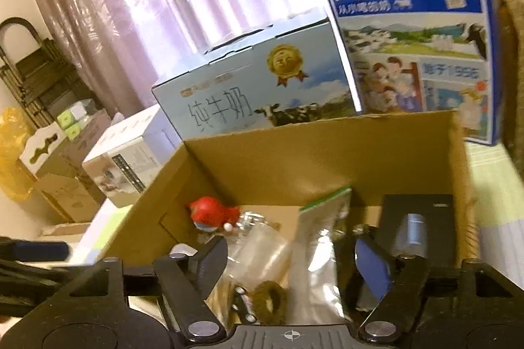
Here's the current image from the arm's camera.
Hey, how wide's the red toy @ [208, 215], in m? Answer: 0.040 meters
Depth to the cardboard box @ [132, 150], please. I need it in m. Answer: 0.477 meters
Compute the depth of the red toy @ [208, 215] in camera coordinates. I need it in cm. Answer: 35.7 centimeters
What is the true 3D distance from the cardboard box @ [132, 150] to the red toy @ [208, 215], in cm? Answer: 23.3 centimeters
